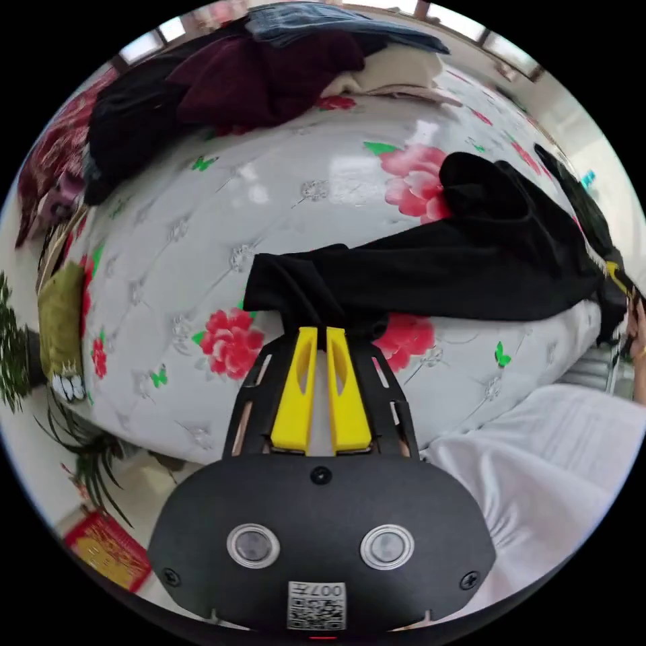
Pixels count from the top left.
the flowered bed at (x=269, y=195) to the spot at pixel (x=252, y=332) straight line (millimetres): 168
estimated 3D distance, the spot at pixel (x=487, y=398) to the spot at pixel (x=452, y=447) (millimetres): 80
camera-to-flowered bed at (x=269, y=195) distance (millimetres): 195
the spot at pixel (x=252, y=332) distance to camera (millimetres): 195
